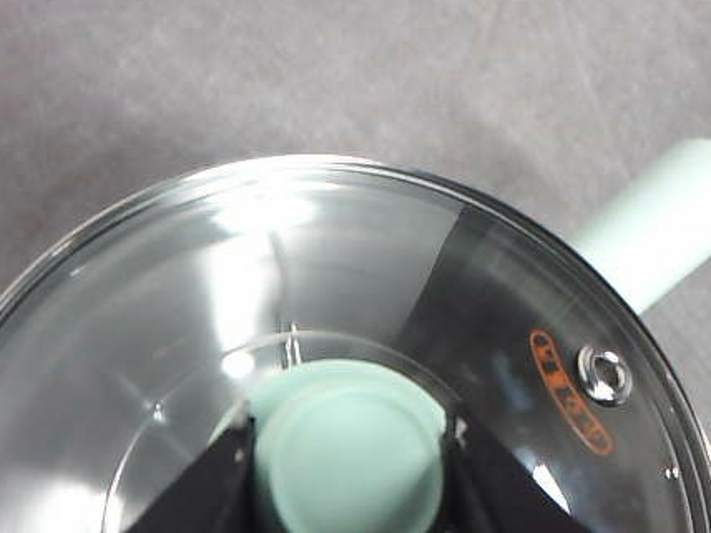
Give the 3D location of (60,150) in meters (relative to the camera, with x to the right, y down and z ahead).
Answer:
(-0.129, -0.051, 0.331)

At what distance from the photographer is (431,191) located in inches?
7.40

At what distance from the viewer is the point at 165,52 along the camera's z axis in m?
0.357

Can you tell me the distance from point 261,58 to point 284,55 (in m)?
0.011

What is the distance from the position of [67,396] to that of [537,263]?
112 millimetres

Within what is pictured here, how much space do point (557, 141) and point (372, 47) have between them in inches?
3.99

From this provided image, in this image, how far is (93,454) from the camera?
170 millimetres

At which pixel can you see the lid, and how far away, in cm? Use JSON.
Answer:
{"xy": [304, 404], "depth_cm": 11.3}

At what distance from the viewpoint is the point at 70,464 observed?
6.55 inches

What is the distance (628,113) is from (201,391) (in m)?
0.279

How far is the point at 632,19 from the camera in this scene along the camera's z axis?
1.313 ft

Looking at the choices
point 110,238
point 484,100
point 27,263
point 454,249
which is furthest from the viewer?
point 484,100

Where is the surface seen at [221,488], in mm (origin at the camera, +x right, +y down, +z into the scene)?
(-17, 28, 96)

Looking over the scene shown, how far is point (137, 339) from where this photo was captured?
17.6 centimetres

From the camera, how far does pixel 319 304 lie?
19.5cm

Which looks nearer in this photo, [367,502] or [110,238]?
[367,502]

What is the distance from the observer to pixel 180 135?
0.340 metres

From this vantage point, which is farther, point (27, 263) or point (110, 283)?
point (27, 263)
